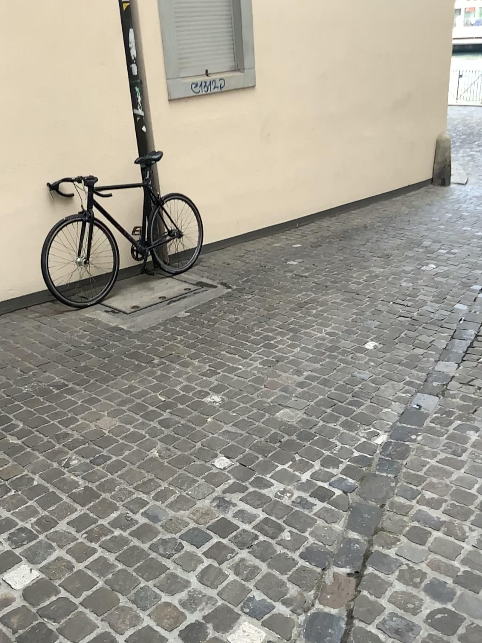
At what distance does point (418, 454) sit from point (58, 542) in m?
1.52

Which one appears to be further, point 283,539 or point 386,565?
point 283,539

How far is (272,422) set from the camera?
301 cm

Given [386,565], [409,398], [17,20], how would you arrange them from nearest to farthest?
[386,565]
[409,398]
[17,20]

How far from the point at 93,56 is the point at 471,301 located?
3.28 m

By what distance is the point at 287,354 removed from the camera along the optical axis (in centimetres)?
373

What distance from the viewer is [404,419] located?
3001 mm

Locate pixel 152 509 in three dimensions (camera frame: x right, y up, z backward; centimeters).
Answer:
(-34, -72, -238)

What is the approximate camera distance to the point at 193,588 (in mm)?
1991

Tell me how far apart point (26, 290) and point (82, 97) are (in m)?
1.48

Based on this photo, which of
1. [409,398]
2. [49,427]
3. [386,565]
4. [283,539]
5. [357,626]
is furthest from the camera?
[409,398]

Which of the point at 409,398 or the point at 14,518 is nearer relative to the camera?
the point at 14,518

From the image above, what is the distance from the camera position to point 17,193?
14.3 ft

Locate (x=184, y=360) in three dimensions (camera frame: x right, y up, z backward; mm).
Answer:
(-335, -232, -3697)

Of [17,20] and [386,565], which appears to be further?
[17,20]

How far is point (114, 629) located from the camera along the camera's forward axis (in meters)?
1.84

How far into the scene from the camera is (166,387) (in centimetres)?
338

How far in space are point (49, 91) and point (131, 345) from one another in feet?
6.35

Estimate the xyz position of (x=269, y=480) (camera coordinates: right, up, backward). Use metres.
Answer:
(0.12, -0.65, -2.55)

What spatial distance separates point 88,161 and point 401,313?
102 inches

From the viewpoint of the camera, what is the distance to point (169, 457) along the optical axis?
2738 mm

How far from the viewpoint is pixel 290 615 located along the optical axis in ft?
6.21

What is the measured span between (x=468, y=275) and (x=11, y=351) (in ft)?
11.4
